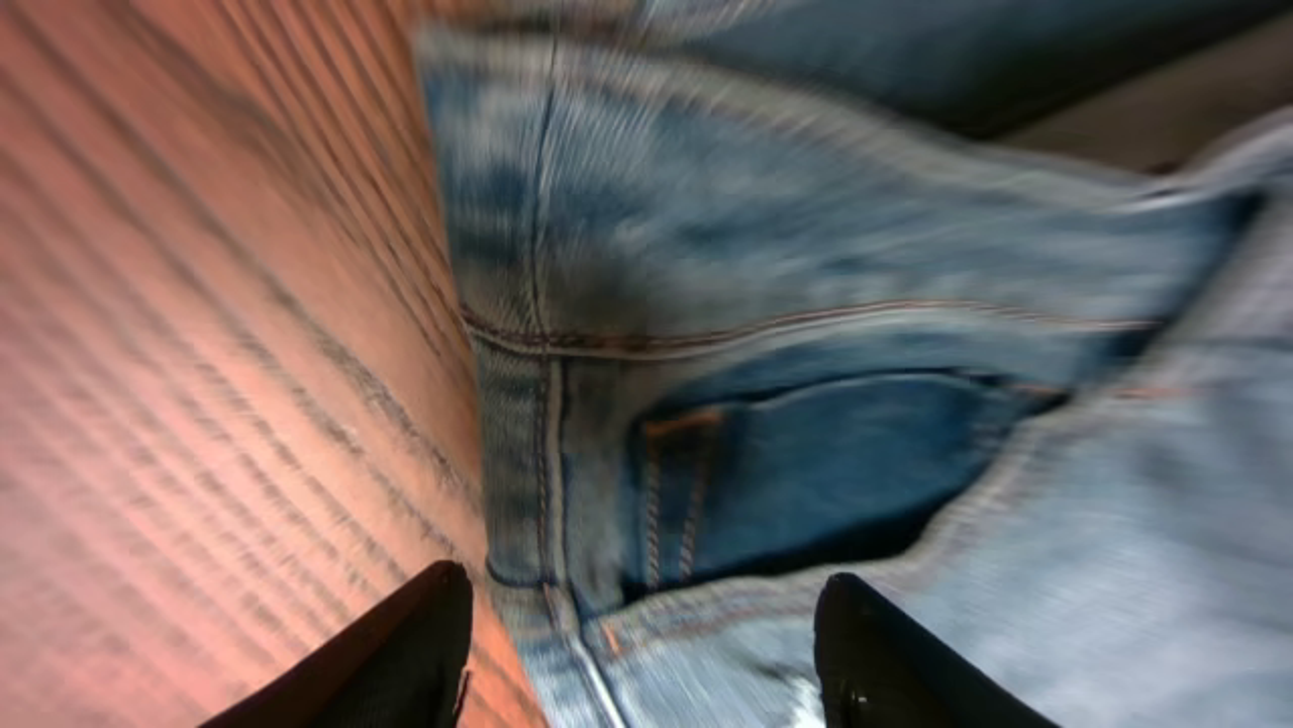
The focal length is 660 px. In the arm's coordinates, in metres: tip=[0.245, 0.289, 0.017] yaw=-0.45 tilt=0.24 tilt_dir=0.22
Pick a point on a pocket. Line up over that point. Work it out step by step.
Pocket: at (797, 478)
Spot straight below the gripper: (619, 521)
Gap right in the image ≈ 0.032 m
Gap up in the image ≈ 0.005 m
Image right, in the arm's axes = (cos(yaw), sin(yaw)) = (cos(-0.45), sin(-0.45)) = (0.900, -0.435)
Image up, in the arm's axes = (-sin(yaw), cos(yaw)) = (0.435, 0.900)
Move = gap right × image right + gap up × image up = 0.032 × (0.900, -0.435) + 0.005 × (0.435, 0.900) = (0.031, -0.009) m
Target = tip + move = (0.245, 0.289) + (0.031, -0.009) = (0.276, 0.280) m
Distance to move = √(0.031² + (-0.009)²) = 0.032 m
Lined up already (within 0.02 m)? 0.032 ≥ 0.02, so no
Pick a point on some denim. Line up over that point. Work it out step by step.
Denim: at (877, 350)
Spot straight below the gripper: (619, 521)
Gap right in the image ≈ 0.044 m
Gap up in the image ≈ 0.029 m
Image right, in the arm's axes = (cos(yaw), sin(yaw)) = (cos(-0.45), sin(-0.45)) = (0.900, -0.435)
Image up, in the arm's axes = (-sin(yaw), cos(yaw)) = (0.435, 0.900)
Move = gap right × image right + gap up × image up = 0.044 × (0.900, -0.435) + 0.029 × (0.435, 0.900) = (0.052, 0.007) m
Target = tip + move = (0.245, 0.289) + (0.052, 0.007) = (0.297, 0.296) m
Distance to move = √(0.052² + 0.007²) = 0.052 m
Lined up already (within 0.02 m)? 0.052 ≥ 0.02, so no
